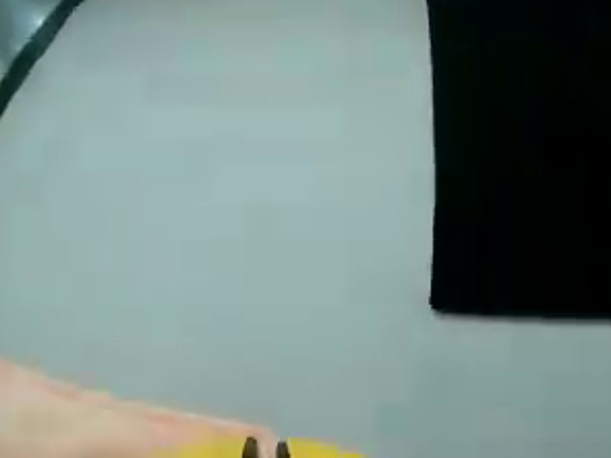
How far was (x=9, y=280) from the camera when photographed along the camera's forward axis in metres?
0.81

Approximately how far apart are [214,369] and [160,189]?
0.38 metres

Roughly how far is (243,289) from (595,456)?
68.8 cm

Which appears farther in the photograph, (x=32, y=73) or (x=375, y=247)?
(x=32, y=73)

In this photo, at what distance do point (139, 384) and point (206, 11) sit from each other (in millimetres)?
956

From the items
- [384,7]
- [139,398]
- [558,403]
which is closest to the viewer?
[558,403]

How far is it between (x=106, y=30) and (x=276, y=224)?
2.821 feet

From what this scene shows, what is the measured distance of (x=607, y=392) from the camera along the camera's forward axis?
1.887ft

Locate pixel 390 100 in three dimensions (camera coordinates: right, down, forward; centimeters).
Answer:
(17.9, -26.8, 87.7)

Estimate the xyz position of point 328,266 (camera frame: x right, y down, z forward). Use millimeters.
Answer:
(39, 64, 747)

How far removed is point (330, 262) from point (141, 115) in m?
0.56

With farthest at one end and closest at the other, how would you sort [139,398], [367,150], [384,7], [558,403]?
[384,7] → [367,150] → [139,398] → [558,403]

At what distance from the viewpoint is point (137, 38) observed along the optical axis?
3.511 feet

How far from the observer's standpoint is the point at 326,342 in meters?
0.69

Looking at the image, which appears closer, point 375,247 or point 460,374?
point 460,374

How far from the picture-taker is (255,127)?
0.89 m

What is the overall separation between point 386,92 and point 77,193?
70.9 centimetres

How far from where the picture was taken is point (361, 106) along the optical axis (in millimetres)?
879

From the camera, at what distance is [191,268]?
2.546ft

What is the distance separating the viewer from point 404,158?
32.11 inches

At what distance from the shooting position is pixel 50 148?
94.7cm

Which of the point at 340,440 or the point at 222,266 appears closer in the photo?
the point at 340,440

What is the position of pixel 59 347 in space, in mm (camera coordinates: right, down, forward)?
(-481, 232, 739)
